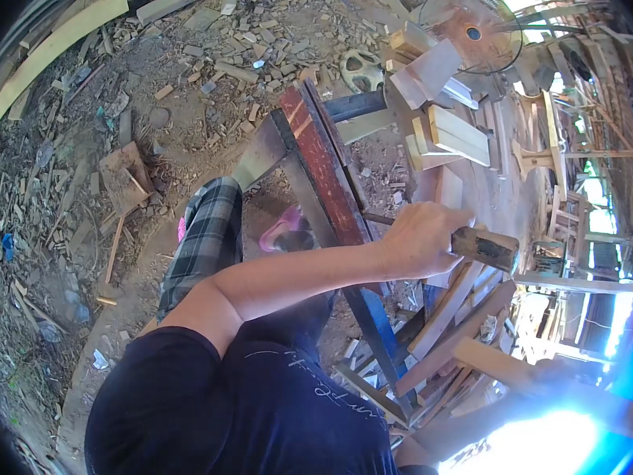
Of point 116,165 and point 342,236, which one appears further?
point 116,165

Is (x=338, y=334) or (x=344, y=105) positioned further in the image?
(x=338, y=334)

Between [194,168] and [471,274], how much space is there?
1062 mm

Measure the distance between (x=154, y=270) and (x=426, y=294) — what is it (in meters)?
0.95

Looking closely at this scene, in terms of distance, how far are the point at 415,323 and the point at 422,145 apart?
42.3cm

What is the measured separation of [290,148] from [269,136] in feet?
0.18

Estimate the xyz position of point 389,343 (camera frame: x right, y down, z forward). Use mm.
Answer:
(162, 236, 491)

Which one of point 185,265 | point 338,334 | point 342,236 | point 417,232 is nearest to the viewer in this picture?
point 417,232

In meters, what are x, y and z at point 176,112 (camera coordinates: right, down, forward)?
(-0.610, -0.539, 0.825)

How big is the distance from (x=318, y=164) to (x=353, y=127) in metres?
0.61

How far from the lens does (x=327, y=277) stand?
25.6 cm

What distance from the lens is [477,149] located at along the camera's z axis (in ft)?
1.68

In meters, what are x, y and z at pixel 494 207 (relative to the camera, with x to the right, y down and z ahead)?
(1.817, -0.314, 1.991)

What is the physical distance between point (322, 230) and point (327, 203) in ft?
0.22

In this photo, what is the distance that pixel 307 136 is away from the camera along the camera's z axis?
0.34 m

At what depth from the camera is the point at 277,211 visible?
3.381 feet

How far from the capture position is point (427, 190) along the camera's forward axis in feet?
1.63

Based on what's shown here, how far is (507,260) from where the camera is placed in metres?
0.17

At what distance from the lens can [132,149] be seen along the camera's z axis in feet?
2.39

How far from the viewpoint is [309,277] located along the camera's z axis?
0.26 metres

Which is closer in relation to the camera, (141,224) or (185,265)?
(185,265)

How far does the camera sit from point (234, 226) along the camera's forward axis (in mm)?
543

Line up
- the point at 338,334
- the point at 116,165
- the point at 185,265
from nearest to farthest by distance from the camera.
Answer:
1. the point at 185,265
2. the point at 116,165
3. the point at 338,334
